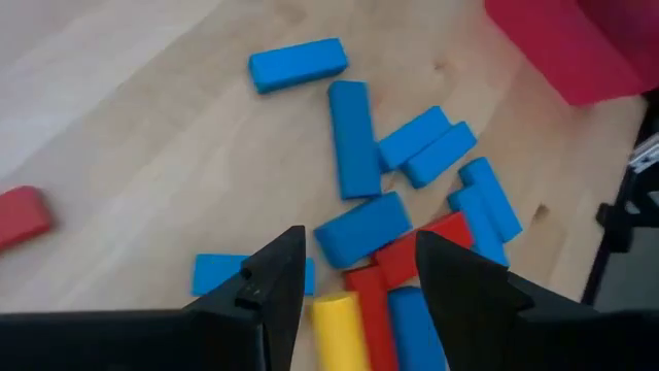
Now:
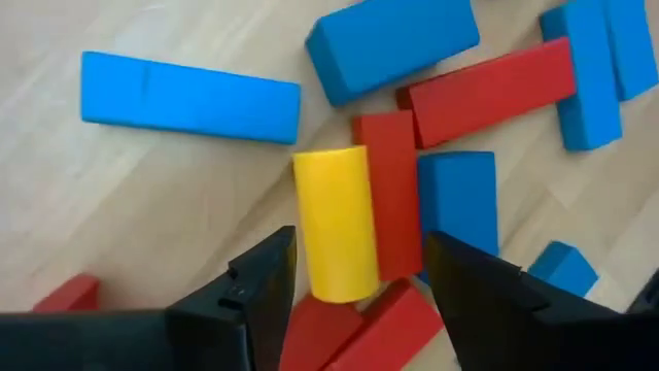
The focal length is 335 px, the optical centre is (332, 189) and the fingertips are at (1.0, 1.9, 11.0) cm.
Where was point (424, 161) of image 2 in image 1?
[391, 296]
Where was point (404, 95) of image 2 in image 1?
[372, 256]
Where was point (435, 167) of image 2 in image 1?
[397, 300]
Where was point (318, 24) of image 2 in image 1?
[325, 226]
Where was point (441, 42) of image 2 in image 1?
[390, 229]
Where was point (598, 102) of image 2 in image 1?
[490, 245]
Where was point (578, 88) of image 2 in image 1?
[476, 239]
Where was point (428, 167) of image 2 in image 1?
[393, 301]
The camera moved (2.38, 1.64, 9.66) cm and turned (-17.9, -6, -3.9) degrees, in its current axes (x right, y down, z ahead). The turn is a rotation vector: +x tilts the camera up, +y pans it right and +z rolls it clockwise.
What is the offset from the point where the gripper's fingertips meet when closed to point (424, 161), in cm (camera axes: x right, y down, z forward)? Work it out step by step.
Same point in image 1: (391, 296)
Lens distortion: small
Corrected for the turn = (391, 296) rotated by (17.9, 6, 3.9) degrees = (421, 194)
Shift in y = 194 - 161 = 33 px
Pixels from centre = 194 - 189 = 5 px
Depth = (focal length * move down - pixels from centre * move ahead) / shift = (335 * 1.64 - 5 * 9.66) / 33 = (549.4 - 48.3) / 33 = 501.1 / 33 = 15.2 cm
Right of the camera = (x - centre x) * depth / focal length = (424 - 332) * 15.2 / 335 = 4.2 cm
Down from the camera = (y - centre y) * depth / focal length = (161 - 189) * 15.2 / 335 = -1.3 cm
Offset = (right, down, depth) - fingertips = (4.2, -1.3, 15.2) - (1.0, 1.9, 11.0) = (3.2, -3.2, 4.2) cm
Between the fingers? no
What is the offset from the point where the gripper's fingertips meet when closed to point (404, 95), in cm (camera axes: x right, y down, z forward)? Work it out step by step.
Same point in image 1: (372, 256)
Lens distortion: small
Corrected for the turn = (372, 256) rotated by (17.9, 6, 3.9) degrees = (406, 154)
Shift in y = 154 - 95 = 59 px
Pixels from centre = 154 - 189 = -35 px
Depth = (focal length * move down - pixels from centre * move ahead) / shift = (335 * 1.64 - (-35) * 9.66) / 59 = (549.4 - (-338.1)) / 59 = 887.5 / 59 = 15.0 cm
Right of the camera = (x - centre x) * depth / focal length = (404 - 332) * 15.0 / 335 = 3.2 cm
Down from the camera = (y - centre y) * depth / focal length = (95 - 189) * 15.0 / 335 = -4.2 cm
Offset = (right, down, depth) - fingertips = (3.2, -4.2, 15.0) - (1.0, 1.9, 11.0) = (2.2, -6.1, 4.0) cm
Between the fingers? no
